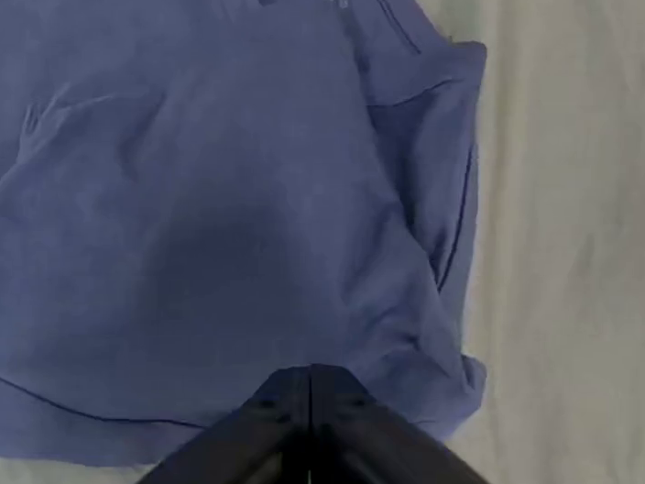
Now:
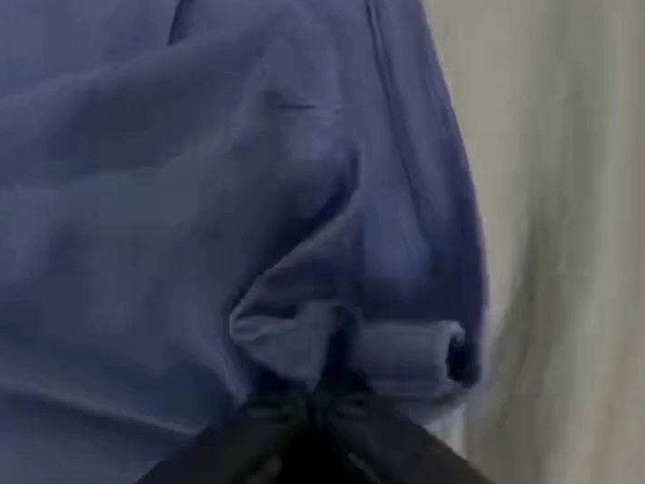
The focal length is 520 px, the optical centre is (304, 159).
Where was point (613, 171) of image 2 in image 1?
[499, 7]
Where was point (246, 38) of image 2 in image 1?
out of view
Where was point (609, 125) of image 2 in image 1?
out of view
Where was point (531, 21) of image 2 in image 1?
out of view
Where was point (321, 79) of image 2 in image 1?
out of view
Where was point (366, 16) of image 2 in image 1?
out of view
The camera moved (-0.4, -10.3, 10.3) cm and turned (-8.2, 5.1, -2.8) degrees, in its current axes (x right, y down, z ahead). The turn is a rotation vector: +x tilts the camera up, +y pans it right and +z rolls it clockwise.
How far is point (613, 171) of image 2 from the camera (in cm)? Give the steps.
Match in image 1: (499, 7)
Lens distortion: too large to triangulate
Estimated depth ≈ 12.1 cm
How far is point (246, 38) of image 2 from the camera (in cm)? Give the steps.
Match in image 1: out of view, so can't triangulate
Estimated depth ≈ 15.0 cm
